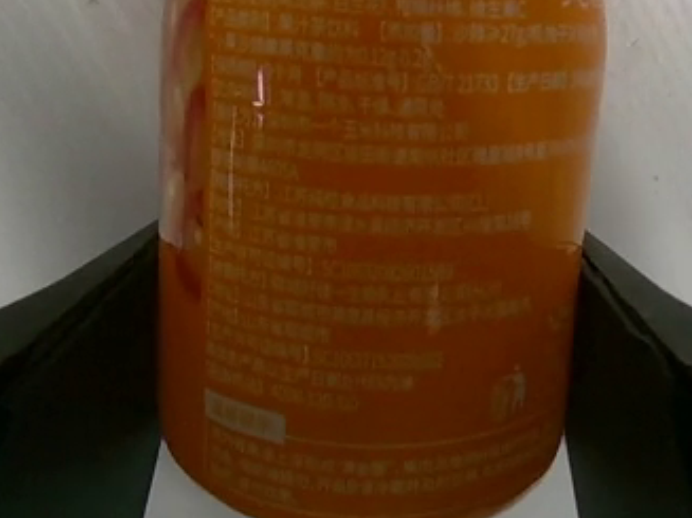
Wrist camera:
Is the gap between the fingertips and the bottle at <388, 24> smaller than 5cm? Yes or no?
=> No.
